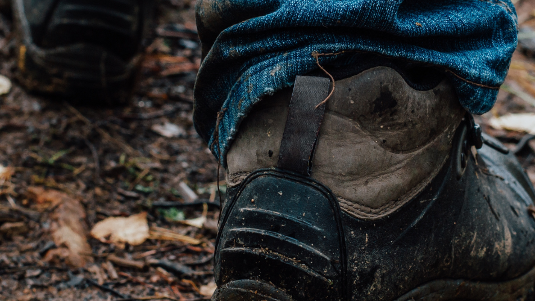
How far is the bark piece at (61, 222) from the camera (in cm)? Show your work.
Edge pixels: (53, 189), (73, 267)
True size ≈ 17.8 cm
Apparent size = √((73 - 53)² + (267 - 189)²) = 81 px
Focal length ≈ 750 px
Depth = focal length · true size / apparent size = 750 · 17.8 / 81 = 164.8 cm
